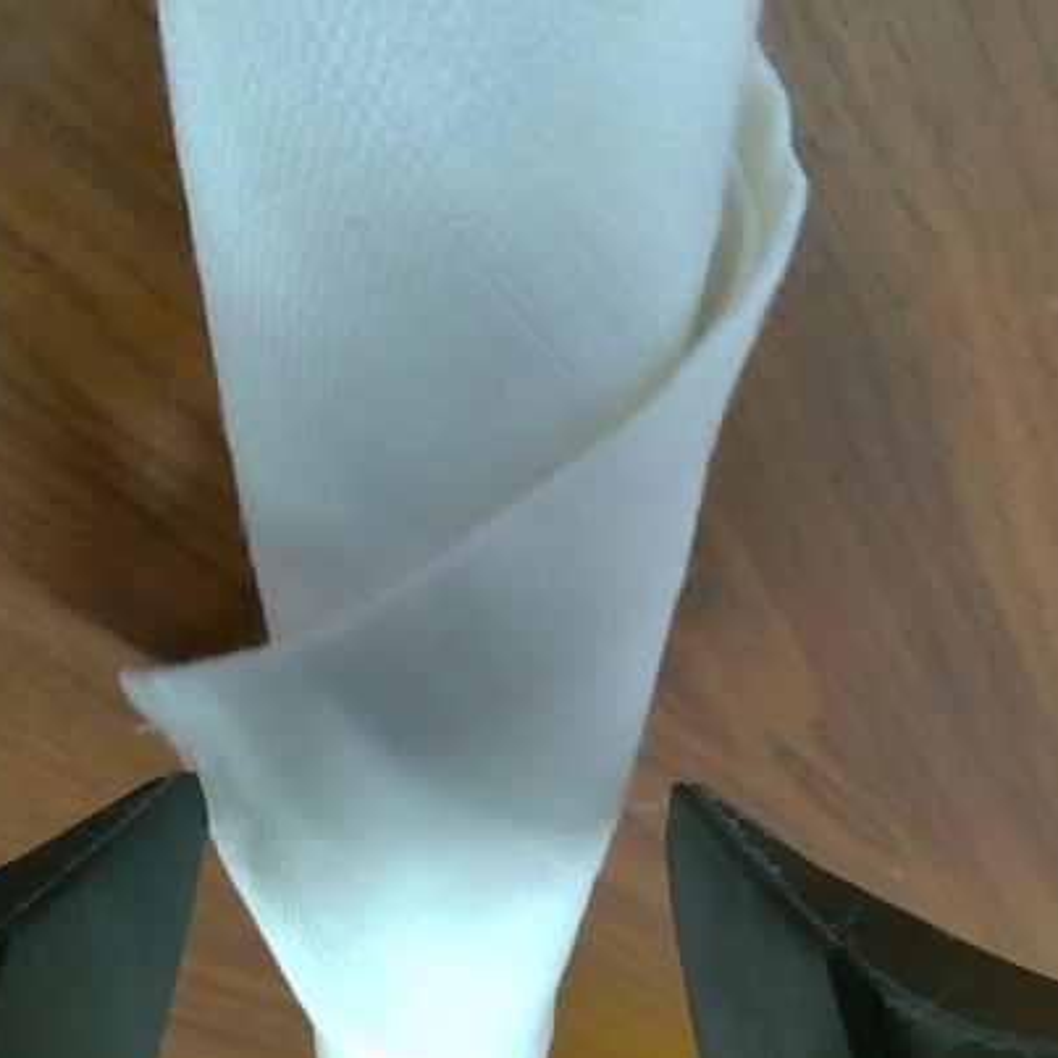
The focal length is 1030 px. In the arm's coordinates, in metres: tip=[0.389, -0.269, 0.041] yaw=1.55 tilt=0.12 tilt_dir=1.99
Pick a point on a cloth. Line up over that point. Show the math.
Cloth: pixel (497, 224)
Where the gripper would land: (430, 807)
Error right in the image ≈ 0.007 m
Error up in the image ≈ 0.087 m
Image right, in the arm's axes = (cos(yaw), sin(yaw)) = (cos(1.55), sin(1.55)) = (0.021, 1.000)
Image up, in the arm's axes = (-sin(yaw), cos(yaw)) = (-1.000, 0.021)
Move = error right × image right + error up × image up = 0.007 × (0.021, 1.000) + 0.087 × (-1.000, 0.021) = (-0.087, 0.009) m
Target = tip + move = (0.389, -0.269) + (-0.087, 0.009) = (0.302, -0.260) m
Length of the move = √((-0.087)² + 0.009²) = 0.087 m
Lined up already (within 0.02 m)? 0.087 ≥ 0.02, so no
